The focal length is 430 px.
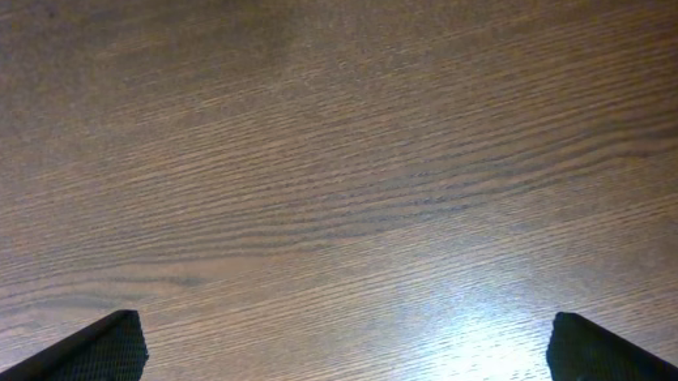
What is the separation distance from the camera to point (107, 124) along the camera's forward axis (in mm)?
236

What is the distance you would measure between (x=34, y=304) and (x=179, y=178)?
112mm

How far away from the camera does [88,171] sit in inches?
9.38

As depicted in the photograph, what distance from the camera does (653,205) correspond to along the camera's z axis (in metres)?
0.242

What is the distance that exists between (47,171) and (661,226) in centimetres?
35.4

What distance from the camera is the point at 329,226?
0.242 m

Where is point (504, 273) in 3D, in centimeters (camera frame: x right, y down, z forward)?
(9.6, 4.8, 24.5)

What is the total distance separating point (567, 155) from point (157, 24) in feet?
0.795

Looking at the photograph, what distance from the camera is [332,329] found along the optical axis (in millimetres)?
247

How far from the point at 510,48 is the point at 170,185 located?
0.676ft

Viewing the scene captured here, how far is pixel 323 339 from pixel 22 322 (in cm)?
17.3

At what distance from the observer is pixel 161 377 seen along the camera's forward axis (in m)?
0.249

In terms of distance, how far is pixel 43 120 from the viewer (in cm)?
23.6

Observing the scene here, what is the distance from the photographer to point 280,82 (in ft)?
0.770

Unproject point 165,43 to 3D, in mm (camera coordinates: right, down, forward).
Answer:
(-96, -82, 232)

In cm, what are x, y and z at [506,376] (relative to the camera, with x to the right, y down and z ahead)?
(9.8, 10.9, 25.1)

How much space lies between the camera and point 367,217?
0.242 m

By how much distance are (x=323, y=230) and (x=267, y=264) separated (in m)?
0.038
